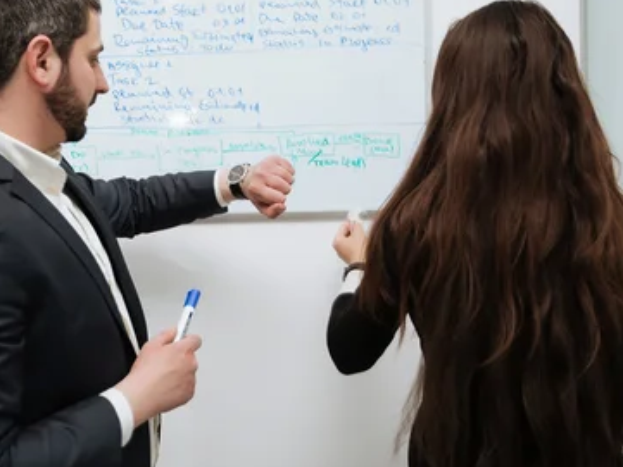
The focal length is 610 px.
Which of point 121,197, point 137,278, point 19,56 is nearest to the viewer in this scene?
point 19,56

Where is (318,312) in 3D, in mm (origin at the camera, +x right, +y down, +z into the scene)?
(14, 200, 1578)

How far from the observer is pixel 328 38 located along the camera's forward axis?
150 cm

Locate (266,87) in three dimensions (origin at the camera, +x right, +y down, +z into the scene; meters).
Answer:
(-0.11, -0.36, 1.49)

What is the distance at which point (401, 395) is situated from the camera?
1656mm

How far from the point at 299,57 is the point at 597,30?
775 millimetres

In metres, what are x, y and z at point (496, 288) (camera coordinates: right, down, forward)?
(0.24, 0.07, 0.86)

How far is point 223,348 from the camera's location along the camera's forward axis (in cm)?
155

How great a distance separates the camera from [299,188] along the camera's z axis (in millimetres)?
1537

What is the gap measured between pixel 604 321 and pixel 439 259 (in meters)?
0.24

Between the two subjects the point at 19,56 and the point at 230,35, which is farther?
the point at 230,35

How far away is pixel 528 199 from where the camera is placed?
2.83ft

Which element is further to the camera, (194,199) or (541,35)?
(194,199)

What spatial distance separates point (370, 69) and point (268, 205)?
1.63 feet

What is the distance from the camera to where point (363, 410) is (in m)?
1.63

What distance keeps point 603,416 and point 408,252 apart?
341 mm

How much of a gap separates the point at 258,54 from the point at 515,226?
86 cm

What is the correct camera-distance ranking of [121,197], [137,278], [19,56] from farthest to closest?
[137,278] → [121,197] → [19,56]

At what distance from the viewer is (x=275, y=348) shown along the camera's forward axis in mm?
1569

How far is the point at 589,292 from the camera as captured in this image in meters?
0.87

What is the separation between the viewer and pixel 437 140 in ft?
2.98

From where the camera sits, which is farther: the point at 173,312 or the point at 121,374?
the point at 173,312

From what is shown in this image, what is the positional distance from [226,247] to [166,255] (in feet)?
0.51
